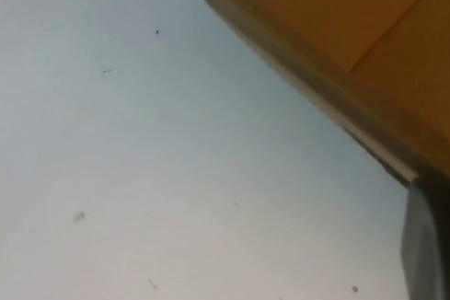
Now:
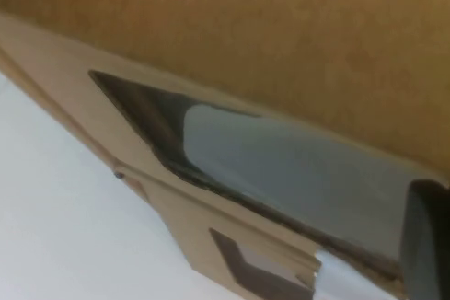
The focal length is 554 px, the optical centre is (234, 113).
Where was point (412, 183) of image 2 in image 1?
on the gripper
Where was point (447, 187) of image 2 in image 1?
on the gripper
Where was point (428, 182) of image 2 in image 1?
on the gripper
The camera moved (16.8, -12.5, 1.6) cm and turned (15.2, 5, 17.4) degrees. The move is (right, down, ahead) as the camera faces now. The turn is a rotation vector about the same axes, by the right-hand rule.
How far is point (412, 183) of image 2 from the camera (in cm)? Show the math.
Match in image 1: it moves with the camera, so can't triangulate
Depth by eye: about 11.4 cm
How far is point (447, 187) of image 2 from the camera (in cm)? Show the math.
Match in image 1: it moves with the camera, so can't triangulate
Depth by eye: about 10.4 cm
